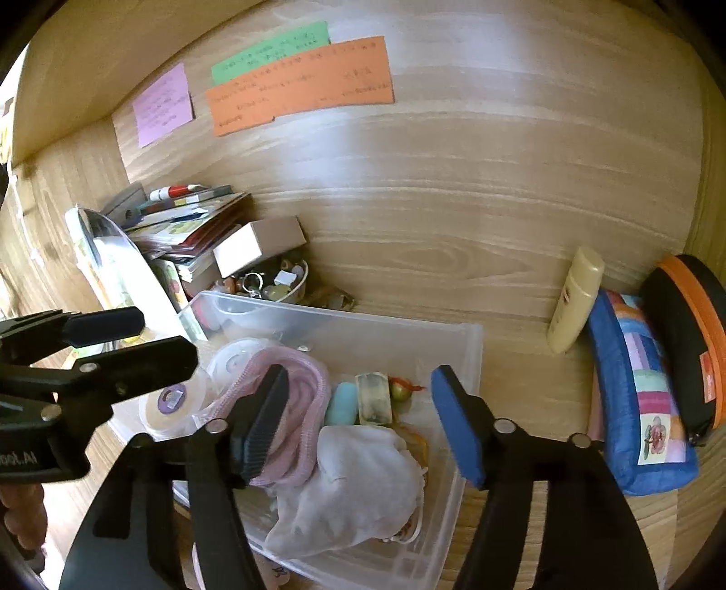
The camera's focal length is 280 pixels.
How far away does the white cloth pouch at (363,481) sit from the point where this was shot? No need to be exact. Maybe 0.11 m.
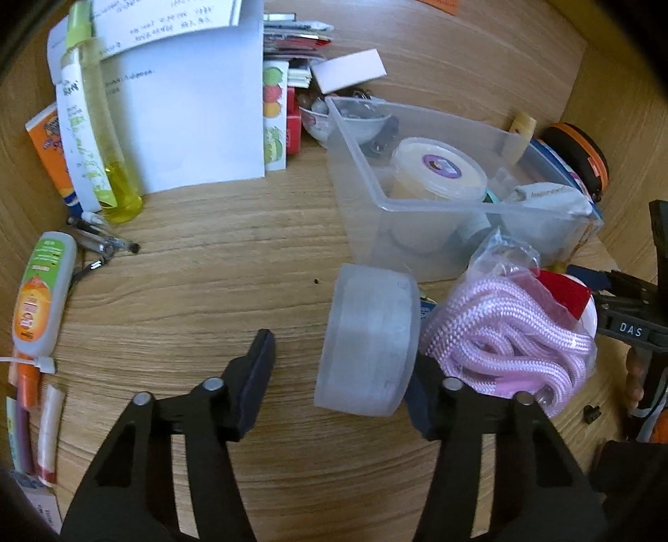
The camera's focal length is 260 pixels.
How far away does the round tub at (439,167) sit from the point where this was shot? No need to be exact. Maybe 0.15 m.
